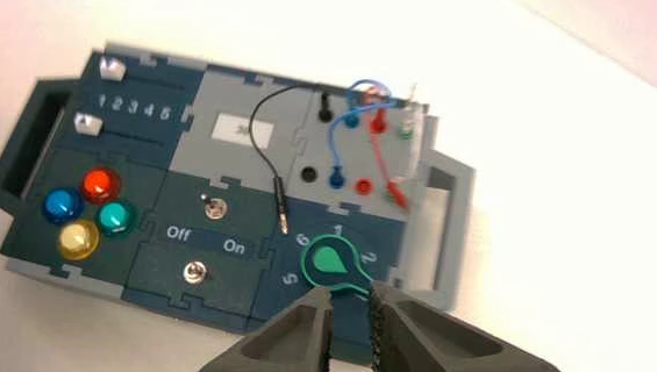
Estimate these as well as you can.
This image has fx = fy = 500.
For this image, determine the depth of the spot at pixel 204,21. 568 millimetres
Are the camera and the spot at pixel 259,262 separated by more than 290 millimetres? Yes
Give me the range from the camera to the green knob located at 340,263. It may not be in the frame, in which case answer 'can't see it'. 350 millimetres
